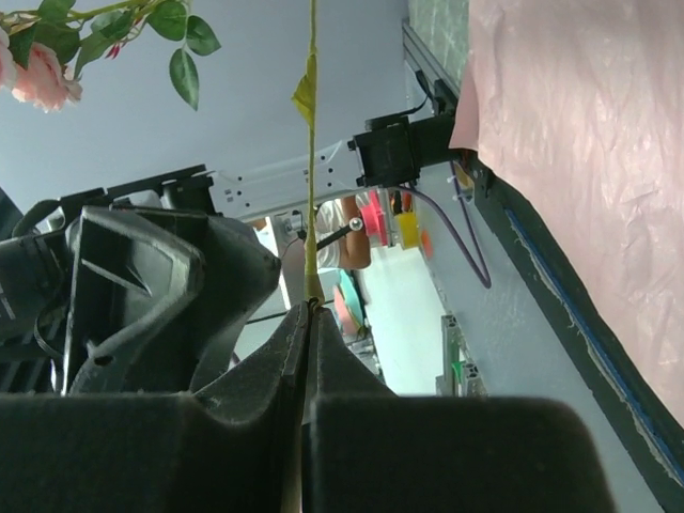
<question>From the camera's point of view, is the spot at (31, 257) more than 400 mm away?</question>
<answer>no</answer>
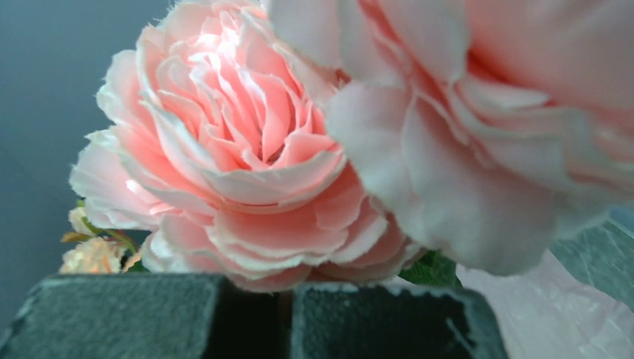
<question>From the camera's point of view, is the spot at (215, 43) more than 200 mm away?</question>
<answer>no</answer>
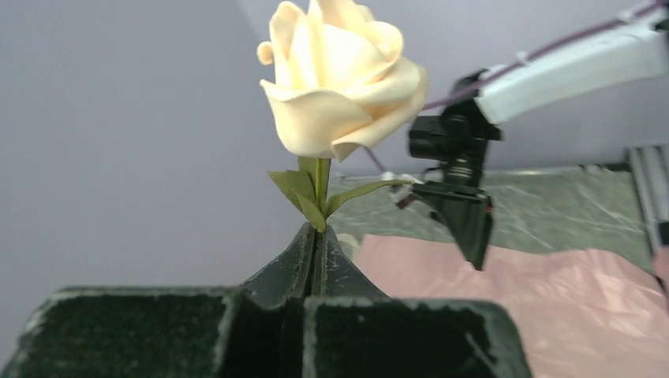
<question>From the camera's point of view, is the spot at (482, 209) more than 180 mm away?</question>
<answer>yes</answer>
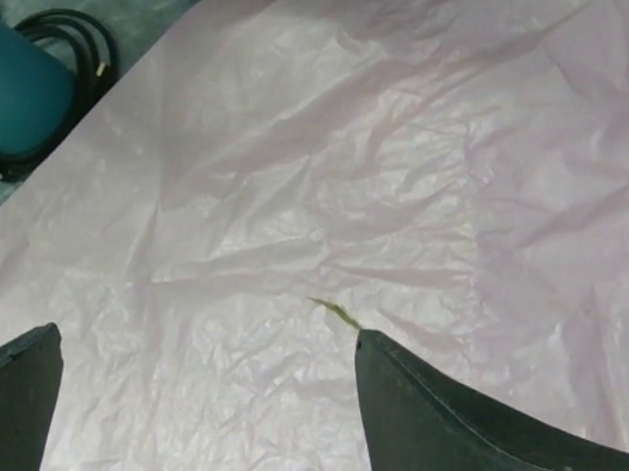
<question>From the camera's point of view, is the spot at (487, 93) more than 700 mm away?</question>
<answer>no</answer>
